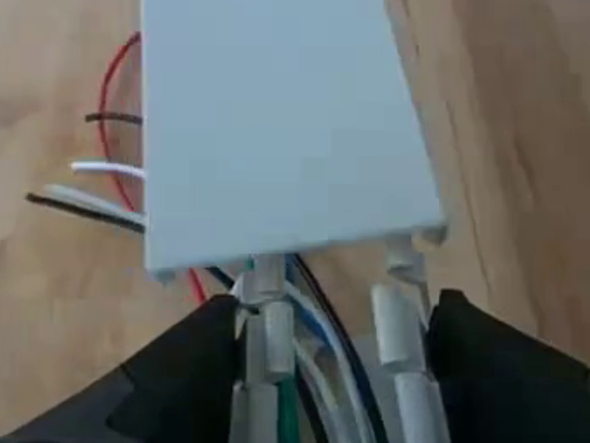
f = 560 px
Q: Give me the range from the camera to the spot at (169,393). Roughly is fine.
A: Approximately 3 in.
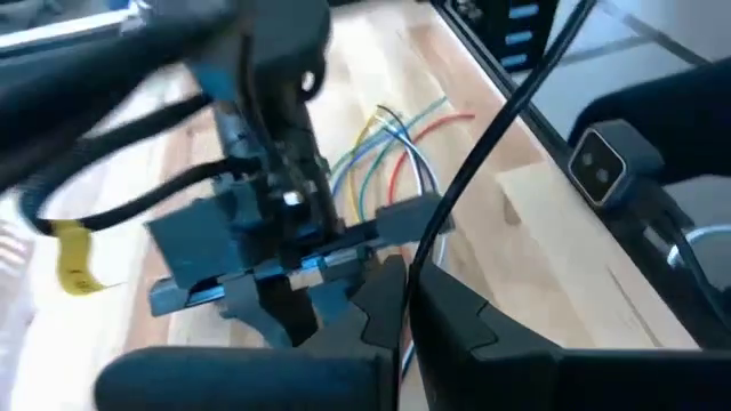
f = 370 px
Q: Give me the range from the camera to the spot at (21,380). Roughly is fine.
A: Approximately 10 in.
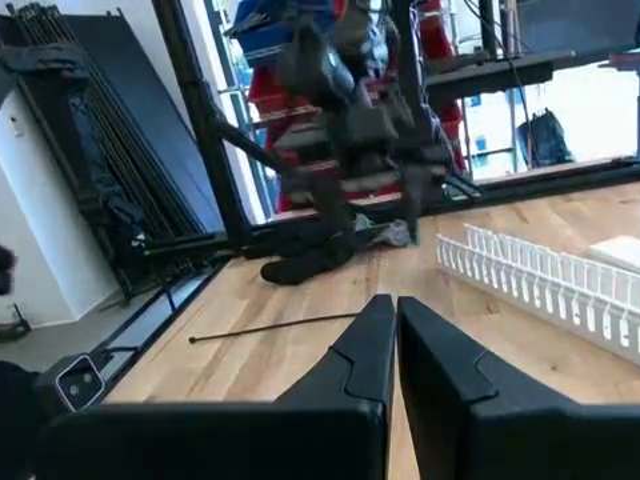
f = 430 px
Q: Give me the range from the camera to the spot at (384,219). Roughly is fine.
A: Approximately 28 in.
